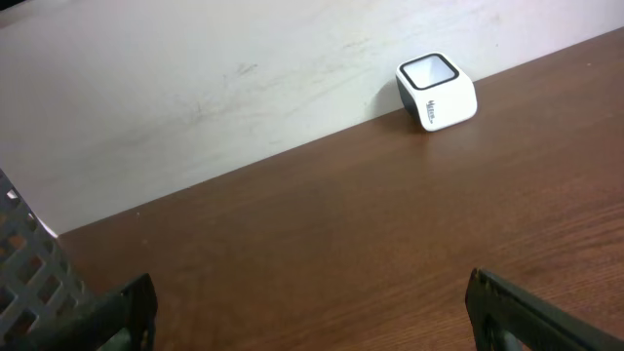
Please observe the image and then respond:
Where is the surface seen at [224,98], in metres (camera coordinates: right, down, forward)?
(-0.161, -0.144, 0.583)

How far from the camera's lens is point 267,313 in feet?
1.04

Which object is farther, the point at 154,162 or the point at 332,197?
the point at 154,162

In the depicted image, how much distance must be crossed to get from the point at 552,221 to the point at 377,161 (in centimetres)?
24.0

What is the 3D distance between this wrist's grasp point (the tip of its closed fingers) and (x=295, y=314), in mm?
231

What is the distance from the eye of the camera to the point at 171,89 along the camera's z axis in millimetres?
566

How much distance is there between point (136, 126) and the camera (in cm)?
59.1

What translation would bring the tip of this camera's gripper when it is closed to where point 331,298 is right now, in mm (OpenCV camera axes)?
(19, 84, 210)

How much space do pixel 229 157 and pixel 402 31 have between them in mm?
400

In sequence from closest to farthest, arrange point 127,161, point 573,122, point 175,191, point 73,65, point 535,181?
point 535,181
point 573,122
point 73,65
point 127,161
point 175,191

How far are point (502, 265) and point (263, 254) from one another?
0.843 ft

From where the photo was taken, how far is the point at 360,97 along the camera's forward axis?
0.61 metres

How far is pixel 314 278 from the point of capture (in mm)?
335

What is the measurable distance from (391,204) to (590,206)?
0.19 meters

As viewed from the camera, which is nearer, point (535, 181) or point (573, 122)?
point (535, 181)

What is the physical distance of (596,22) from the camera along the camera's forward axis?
58.7cm

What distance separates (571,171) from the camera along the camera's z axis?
1.104 feet

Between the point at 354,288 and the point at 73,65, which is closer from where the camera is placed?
the point at 354,288

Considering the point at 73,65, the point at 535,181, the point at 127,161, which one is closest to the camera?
the point at 535,181

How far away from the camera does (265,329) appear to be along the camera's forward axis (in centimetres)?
30.1

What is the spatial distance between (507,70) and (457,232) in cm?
45.5

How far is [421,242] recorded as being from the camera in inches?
12.85

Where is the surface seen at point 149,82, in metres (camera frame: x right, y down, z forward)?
(-0.287, -0.168, 0.557)

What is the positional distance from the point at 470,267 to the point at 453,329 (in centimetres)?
6.3

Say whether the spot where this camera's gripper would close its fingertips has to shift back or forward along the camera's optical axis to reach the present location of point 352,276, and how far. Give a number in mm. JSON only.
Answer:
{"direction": "forward", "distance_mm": 224}

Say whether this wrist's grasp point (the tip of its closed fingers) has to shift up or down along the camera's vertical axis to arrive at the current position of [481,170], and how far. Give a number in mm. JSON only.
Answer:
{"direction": "up", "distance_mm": 42}

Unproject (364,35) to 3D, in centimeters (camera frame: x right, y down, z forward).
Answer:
(9.2, -24.9, 55.6)
